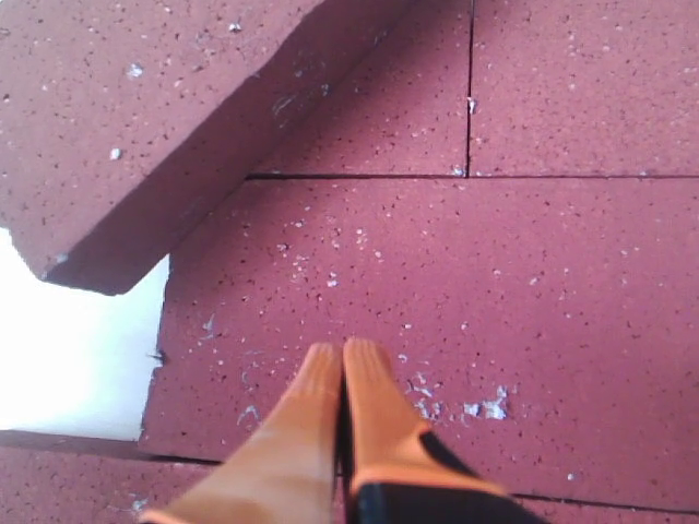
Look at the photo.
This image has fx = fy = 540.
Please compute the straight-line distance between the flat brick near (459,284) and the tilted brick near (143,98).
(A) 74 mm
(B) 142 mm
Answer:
(B)
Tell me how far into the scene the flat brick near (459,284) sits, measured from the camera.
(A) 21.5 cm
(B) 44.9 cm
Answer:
(A)
